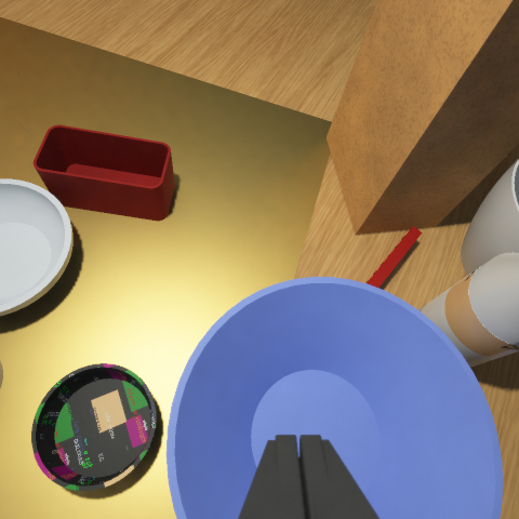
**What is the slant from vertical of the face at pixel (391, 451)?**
41°

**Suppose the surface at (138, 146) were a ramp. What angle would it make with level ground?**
89°

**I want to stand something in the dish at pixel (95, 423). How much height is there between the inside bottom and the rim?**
2 centimetres

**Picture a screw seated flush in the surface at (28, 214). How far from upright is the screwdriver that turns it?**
40°

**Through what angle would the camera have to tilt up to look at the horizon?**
64°

